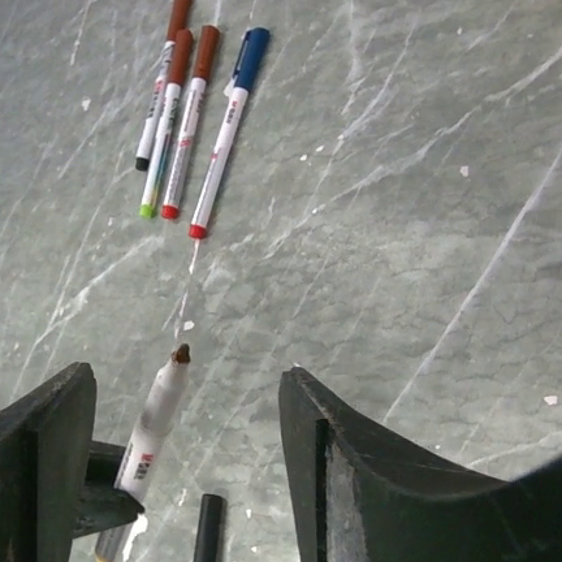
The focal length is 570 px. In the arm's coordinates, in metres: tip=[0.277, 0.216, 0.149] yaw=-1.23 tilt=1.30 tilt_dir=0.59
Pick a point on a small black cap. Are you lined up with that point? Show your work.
Small black cap: pixel (212, 508)
Where the gripper would land, going straight down: (409, 430)
Gap right in the image ≈ -0.110 m
Gap up in the image ≈ -0.033 m
Image right, in the arm's axes = (cos(yaw), sin(yaw)) = (cos(-1.23), sin(-1.23)) = (0.334, -0.942)
Image up, in the arm's axes = (-sin(yaw), cos(yaw)) = (0.942, 0.334)
Move = gap right × image right + gap up × image up = -0.110 × (0.334, -0.942) + (-0.033) × (0.942, 0.334) = (-0.068, 0.093) m
New position = tip + move = (0.277, 0.216) + (-0.068, 0.093) = (0.209, 0.309) m
Distance to move = √((-0.068)² + 0.093²) = 0.115 m
Lined up (within 0.02 m)? 0.115 ≥ 0.02, so no
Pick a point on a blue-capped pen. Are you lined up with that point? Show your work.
Blue-capped pen: pixel (254, 44)
Where the gripper would land, going straight down: (409, 430)
Gap right in the image ≈ -0.066 m
Gap up in the image ≈ 0.244 m
Image right, in the arm's axes = (cos(yaw), sin(yaw)) = (cos(-1.23), sin(-1.23)) = (0.334, -0.942)
Image up, in the arm's axes = (-sin(yaw), cos(yaw)) = (0.942, 0.334)
Move = gap right × image right + gap up × image up = -0.066 × (0.334, -0.942) + 0.244 × (0.942, 0.334) = (0.208, 0.144) m
New position = tip + move = (0.277, 0.216) + (0.208, 0.144) = (0.485, 0.360) m
Distance to move = √(0.208² + 0.144²) = 0.253 m
Lined up (within 0.02 m)? 0.253 ≥ 0.02, so no
